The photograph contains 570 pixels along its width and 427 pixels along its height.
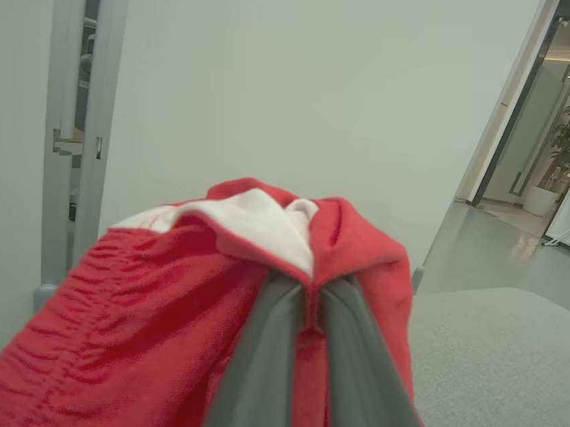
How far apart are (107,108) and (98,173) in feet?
0.340

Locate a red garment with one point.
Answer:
(150, 314)

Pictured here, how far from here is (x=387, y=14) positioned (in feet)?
2.098

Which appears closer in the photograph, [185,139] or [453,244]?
[185,139]

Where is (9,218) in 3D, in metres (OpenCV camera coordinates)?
(-0.411, 0.007, 0.499)

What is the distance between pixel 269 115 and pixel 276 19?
161 mm

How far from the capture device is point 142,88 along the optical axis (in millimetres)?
507

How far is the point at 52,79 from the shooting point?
453 mm

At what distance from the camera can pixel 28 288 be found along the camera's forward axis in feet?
1.813

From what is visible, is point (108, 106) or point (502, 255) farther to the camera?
point (502, 255)

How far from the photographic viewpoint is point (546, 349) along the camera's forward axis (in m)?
0.536

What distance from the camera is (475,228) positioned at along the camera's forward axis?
289.1 centimetres

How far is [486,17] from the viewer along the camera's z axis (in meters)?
0.765

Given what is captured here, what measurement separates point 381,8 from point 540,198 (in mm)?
4572

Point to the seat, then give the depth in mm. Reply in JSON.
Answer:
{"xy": [530, 367], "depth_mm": 475}

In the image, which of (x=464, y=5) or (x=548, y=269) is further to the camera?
(x=548, y=269)

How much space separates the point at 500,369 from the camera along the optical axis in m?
0.449

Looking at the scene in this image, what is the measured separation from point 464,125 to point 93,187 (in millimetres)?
905

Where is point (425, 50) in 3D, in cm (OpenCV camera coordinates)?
(31.6, -36.9, 71.9)
